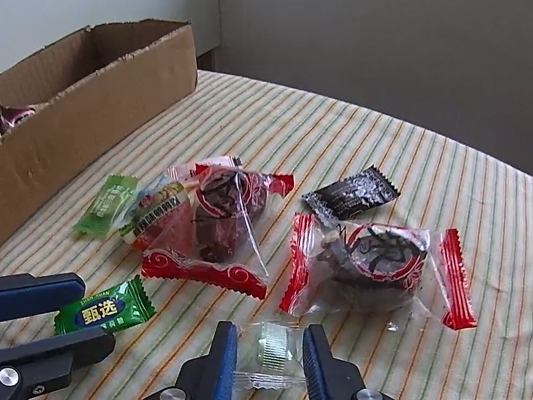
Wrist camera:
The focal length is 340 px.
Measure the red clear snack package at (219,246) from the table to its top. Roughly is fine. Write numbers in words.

Thirty-four millimetres.

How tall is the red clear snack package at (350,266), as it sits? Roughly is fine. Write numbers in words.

Twenty-seven millimetres.

